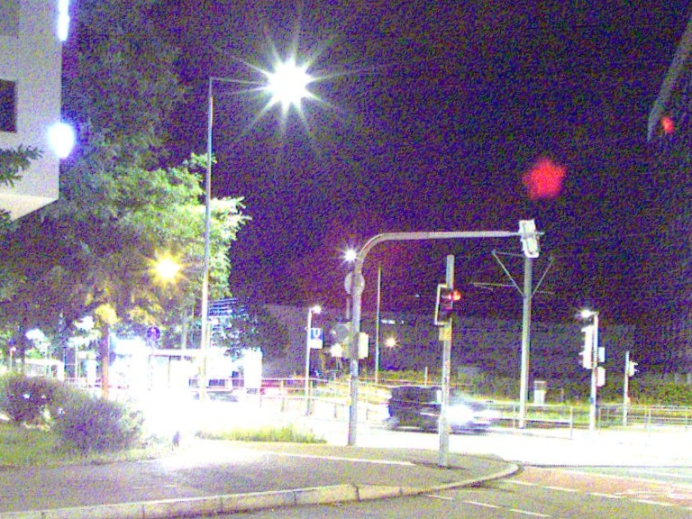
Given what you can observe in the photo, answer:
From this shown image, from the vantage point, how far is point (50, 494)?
798 centimetres

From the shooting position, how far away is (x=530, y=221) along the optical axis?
27.1 meters

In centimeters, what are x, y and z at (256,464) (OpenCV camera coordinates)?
(-111, 245, 1098)

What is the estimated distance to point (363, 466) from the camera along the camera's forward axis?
12.8 metres

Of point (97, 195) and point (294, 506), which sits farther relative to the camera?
point (97, 195)

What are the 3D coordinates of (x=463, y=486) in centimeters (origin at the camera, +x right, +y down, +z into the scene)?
(152, 287, 1199)

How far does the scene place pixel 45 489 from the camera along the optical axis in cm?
827

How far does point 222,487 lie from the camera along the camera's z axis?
9.26 meters

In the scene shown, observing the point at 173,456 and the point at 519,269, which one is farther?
the point at 519,269

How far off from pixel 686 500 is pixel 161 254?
71.2ft

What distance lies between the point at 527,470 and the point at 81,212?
21025 millimetres

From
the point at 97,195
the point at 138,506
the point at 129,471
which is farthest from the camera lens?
the point at 97,195

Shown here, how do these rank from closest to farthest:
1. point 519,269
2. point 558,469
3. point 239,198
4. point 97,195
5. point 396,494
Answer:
point 396,494 < point 558,469 < point 97,195 < point 239,198 < point 519,269

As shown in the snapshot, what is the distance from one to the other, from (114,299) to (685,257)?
47620 mm

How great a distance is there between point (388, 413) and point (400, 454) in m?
19.1

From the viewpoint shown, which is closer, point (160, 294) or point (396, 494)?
point (396, 494)

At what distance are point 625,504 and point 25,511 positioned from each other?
7125 millimetres

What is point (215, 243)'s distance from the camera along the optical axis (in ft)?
113

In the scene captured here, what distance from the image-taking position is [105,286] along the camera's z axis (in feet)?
98.7

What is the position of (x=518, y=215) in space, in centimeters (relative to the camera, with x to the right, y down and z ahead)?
(472, -112, 2722)

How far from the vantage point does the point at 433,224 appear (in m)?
24.7

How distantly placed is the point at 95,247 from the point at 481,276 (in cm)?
1650

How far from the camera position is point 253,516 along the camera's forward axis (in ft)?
27.4
